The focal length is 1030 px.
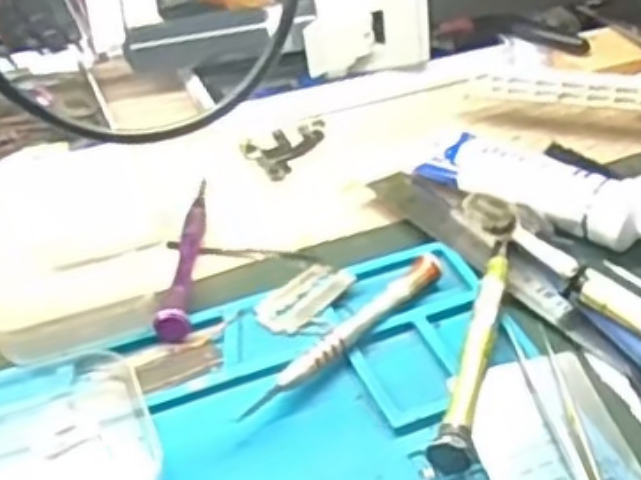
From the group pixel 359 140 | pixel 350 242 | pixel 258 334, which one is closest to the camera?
pixel 258 334

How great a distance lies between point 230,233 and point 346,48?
0.411 ft

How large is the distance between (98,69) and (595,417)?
32.8 centimetres

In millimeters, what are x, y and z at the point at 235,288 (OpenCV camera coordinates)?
(-35, 20, 435)

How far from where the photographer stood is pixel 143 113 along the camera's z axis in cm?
53.4

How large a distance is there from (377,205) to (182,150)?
0.348 ft

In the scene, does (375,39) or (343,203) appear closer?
(343,203)

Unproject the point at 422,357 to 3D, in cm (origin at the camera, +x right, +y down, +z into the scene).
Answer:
(4.0, 4.6, 40.3)

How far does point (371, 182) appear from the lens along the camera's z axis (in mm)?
491

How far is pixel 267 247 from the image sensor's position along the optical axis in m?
0.465

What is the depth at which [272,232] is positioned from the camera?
0.471 meters

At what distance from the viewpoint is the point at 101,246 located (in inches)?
18.35

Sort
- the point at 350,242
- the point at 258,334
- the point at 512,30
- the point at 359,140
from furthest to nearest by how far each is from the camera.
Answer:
the point at 512,30, the point at 359,140, the point at 350,242, the point at 258,334

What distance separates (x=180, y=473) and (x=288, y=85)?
25.6 cm

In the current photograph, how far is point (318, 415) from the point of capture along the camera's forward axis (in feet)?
1.251

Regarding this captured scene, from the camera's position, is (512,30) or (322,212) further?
(512,30)

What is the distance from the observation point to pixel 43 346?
403 mm

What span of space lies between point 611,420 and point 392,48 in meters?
0.244

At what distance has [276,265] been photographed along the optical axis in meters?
0.447

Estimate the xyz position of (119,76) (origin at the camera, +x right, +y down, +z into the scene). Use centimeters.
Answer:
(-10.8, -8.8, 56.6)

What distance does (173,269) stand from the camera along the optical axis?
17.27 inches

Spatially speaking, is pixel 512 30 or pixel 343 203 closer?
pixel 343 203

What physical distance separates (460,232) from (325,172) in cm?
7.9
